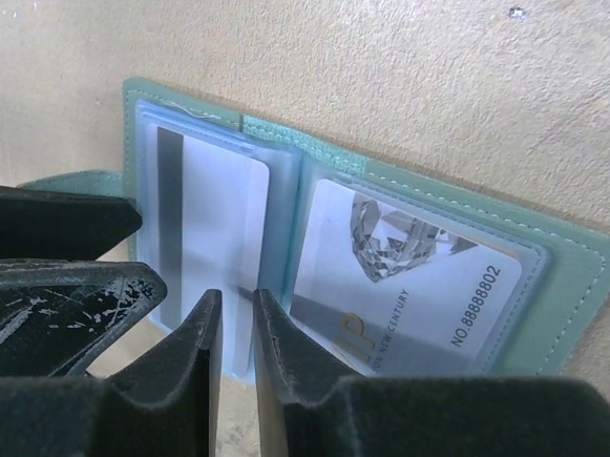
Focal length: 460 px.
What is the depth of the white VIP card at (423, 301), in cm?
12.0
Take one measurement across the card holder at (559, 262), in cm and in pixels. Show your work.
Physical size ≈ 14.1 cm
Edges: (141, 212), (567, 355)
Apparent size = √((567 − 141)² + (355 − 212)²) = 449 px
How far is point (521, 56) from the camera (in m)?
0.093
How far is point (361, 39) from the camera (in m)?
0.112
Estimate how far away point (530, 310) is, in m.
0.106
